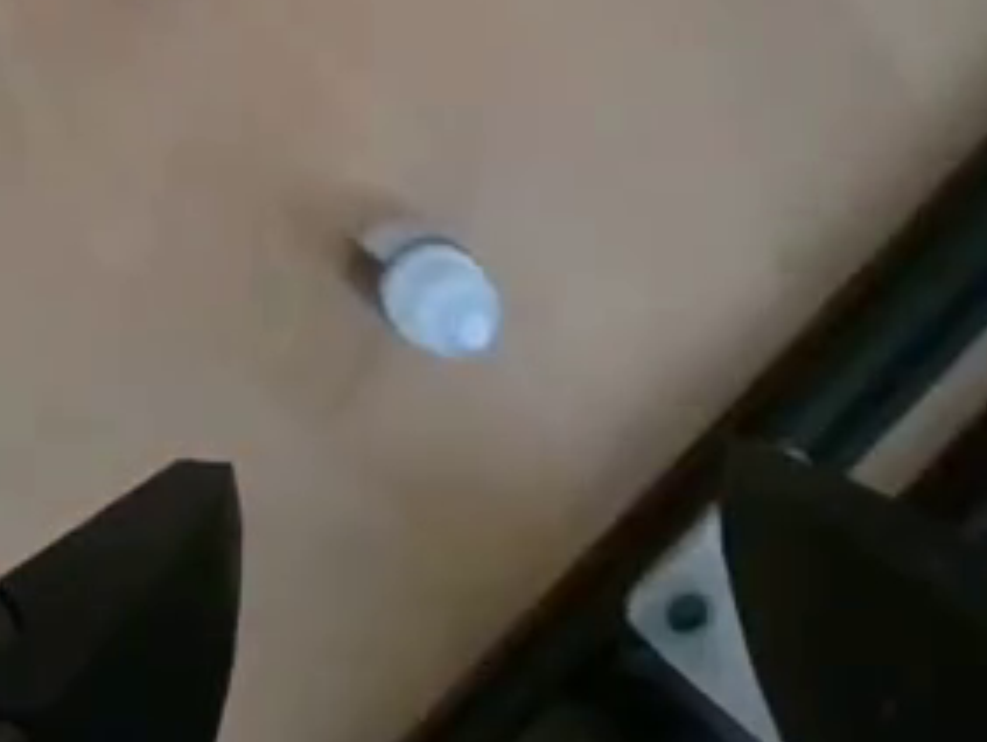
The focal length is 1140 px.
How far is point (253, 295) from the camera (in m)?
0.224
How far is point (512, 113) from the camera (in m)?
0.228
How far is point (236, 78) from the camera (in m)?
0.211
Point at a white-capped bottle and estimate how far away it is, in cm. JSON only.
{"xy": [439, 295], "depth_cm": 21.8}
